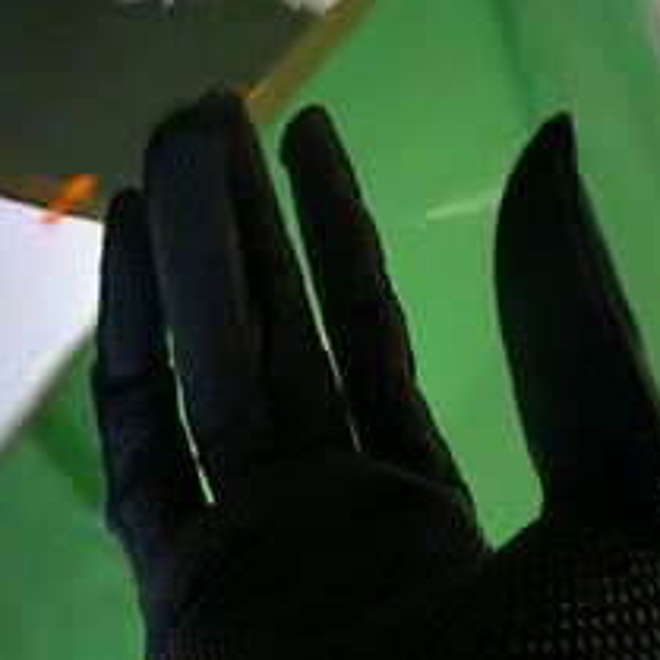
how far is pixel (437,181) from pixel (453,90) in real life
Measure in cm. Roughly 10 cm in a straight line.
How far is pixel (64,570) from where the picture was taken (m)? It's about 0.65 m away.
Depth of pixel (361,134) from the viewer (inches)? I'd say 26 in.
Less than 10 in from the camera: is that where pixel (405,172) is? Nope.
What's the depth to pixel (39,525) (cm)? 64 cm, roughly.
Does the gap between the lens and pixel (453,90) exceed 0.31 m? Yep.
